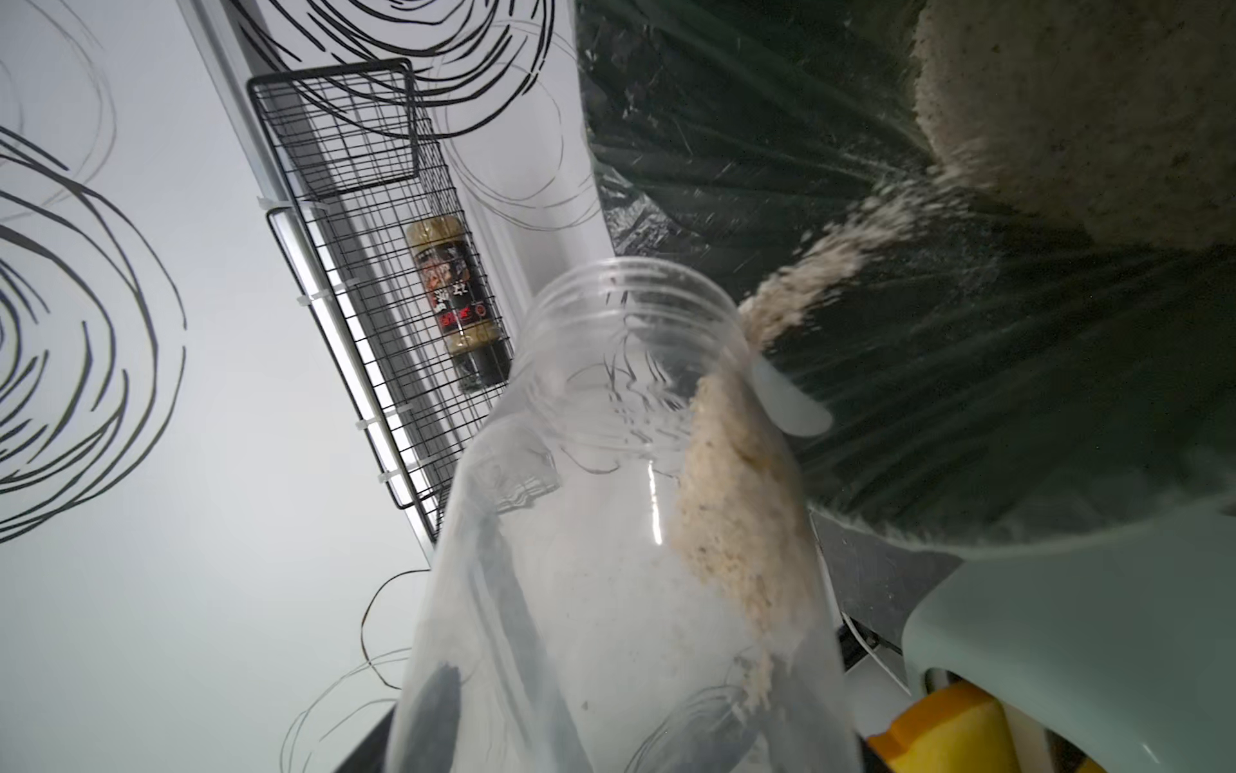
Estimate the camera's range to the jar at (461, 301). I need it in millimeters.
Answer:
Estimated at 269 millimeters.
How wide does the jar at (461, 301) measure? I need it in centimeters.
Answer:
Somewhere near 3.4 centimeters.
